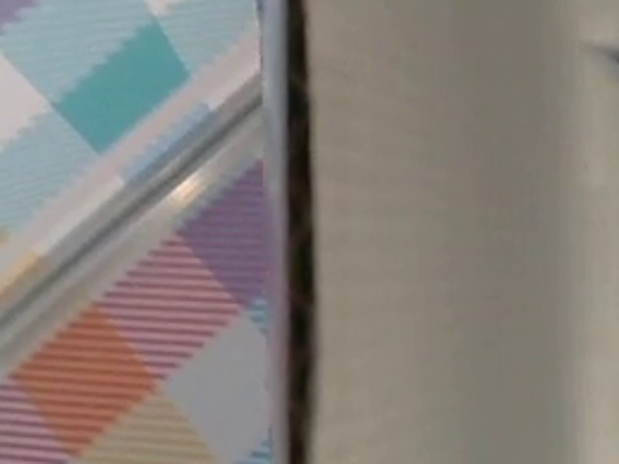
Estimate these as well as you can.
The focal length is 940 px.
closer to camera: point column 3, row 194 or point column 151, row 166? Point column 3, row 194.
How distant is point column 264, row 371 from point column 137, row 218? 6.2in.
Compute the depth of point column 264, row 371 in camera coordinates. 27.8in.
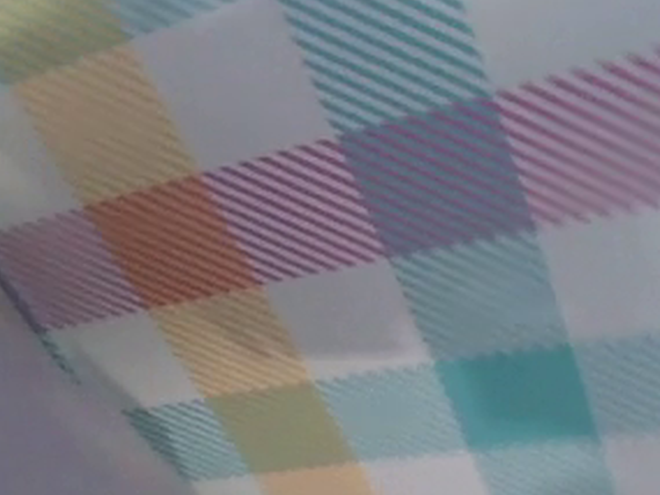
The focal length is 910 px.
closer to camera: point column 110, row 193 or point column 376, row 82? Point column 376, row 82.
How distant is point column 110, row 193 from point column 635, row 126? 11.9in.
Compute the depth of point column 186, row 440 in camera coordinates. 27.2in.
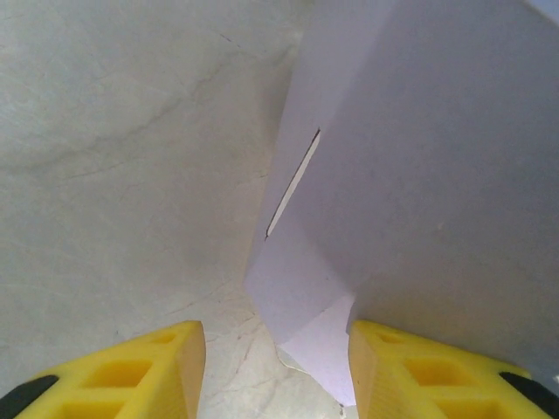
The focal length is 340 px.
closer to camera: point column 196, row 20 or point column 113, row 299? Point column 113, row 299.
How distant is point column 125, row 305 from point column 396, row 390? 6.1in.
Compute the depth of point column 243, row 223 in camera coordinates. 8.9in.
